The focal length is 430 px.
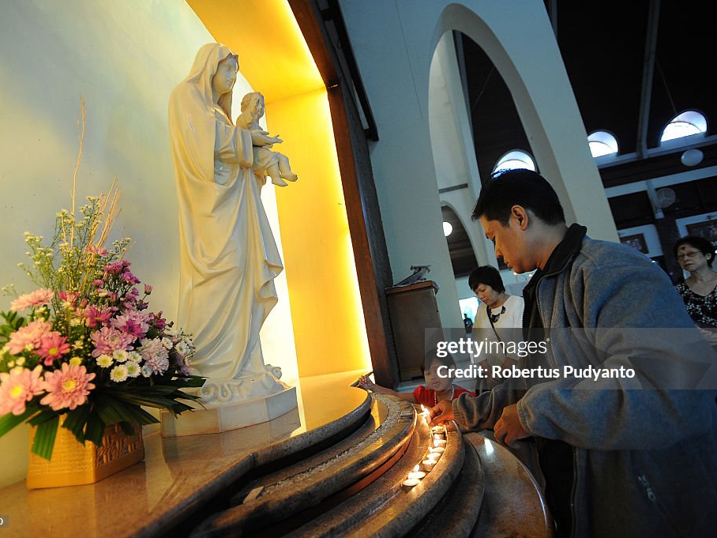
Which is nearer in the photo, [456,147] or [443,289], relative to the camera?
[443,289]

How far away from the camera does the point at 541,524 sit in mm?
1283

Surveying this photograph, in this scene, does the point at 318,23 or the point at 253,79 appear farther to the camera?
the point at 253,79

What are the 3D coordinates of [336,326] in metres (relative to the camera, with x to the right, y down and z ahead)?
(-0.25, 0.66, 4.90)

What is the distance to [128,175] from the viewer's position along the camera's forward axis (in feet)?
9.23

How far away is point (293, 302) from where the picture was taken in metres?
5.02

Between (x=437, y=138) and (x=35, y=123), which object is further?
(x=437, y=138)

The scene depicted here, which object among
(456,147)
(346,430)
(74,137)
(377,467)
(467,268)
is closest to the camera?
(377,467)

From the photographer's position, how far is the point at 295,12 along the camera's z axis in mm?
3815

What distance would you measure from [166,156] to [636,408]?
340 cm

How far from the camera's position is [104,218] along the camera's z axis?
248 cm

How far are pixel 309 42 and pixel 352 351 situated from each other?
329 cm

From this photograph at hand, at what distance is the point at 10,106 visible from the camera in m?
1.98

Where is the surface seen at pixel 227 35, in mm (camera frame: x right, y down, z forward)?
(-1347, -2380, 4321)

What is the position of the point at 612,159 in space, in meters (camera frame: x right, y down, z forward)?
(10.27, -4.41, 17.60)

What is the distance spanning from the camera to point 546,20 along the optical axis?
804 centimetres

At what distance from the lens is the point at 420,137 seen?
6.70 meters

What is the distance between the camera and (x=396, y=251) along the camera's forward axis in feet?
21.2

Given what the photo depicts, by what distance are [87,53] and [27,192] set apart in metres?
1.20

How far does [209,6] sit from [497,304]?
12.3ft

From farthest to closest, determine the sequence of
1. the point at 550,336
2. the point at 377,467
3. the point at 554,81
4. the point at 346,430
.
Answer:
the point at 554,81
the point at 346,430
the point at 377,467
the point at 550,336

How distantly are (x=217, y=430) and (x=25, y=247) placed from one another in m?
1.23

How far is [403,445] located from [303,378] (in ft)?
10.3
